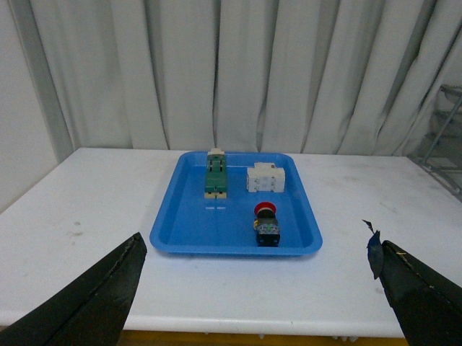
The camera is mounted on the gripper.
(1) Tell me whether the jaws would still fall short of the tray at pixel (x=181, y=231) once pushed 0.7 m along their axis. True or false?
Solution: False.
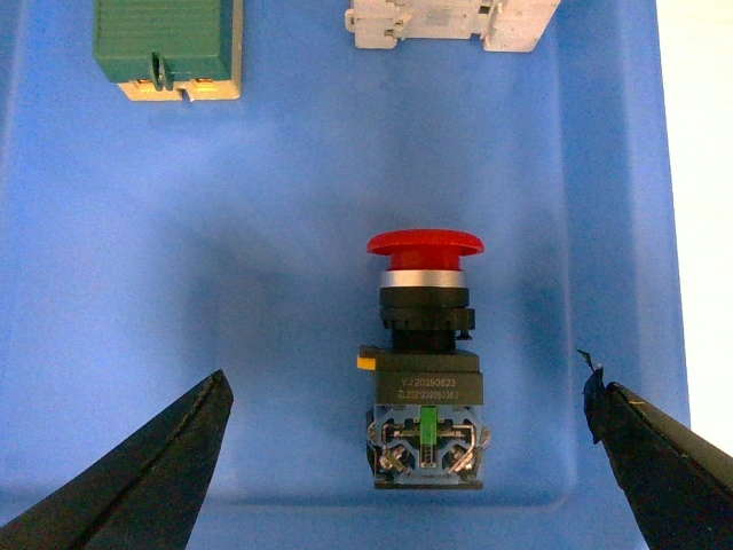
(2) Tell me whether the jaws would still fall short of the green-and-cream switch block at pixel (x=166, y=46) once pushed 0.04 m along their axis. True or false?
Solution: True.
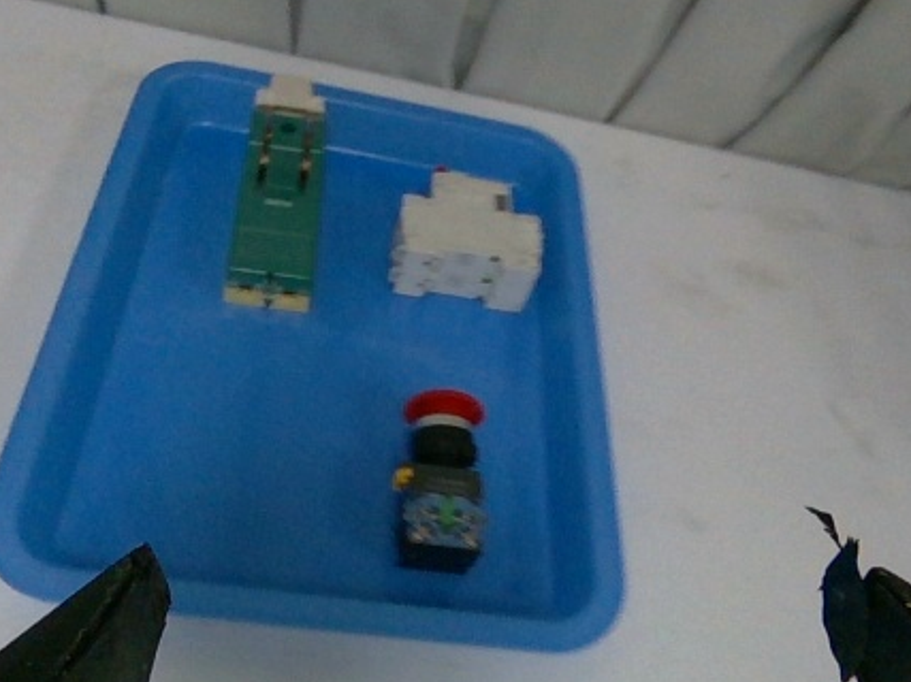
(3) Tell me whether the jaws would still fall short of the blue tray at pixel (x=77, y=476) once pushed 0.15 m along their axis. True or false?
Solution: True.
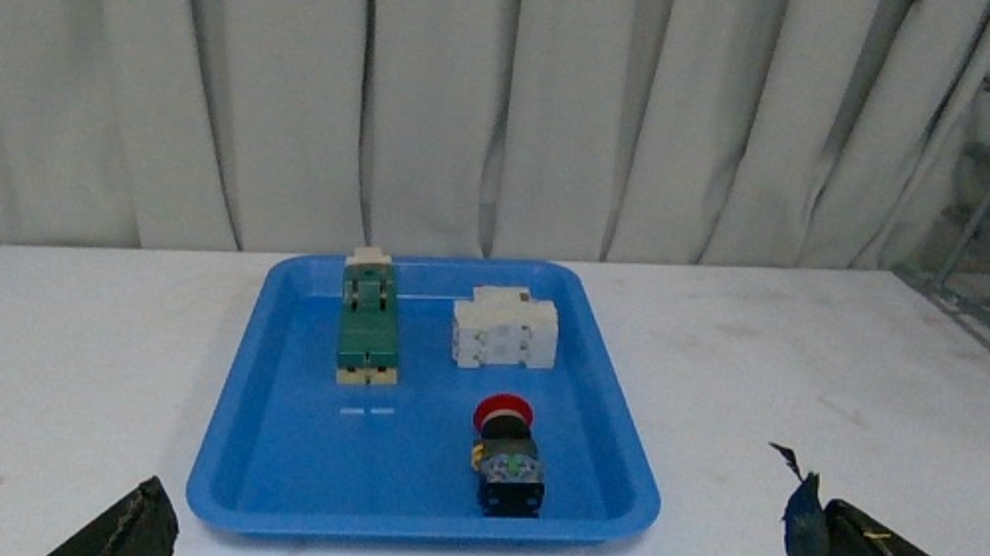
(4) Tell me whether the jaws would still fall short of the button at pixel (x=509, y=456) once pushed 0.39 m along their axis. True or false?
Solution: False.
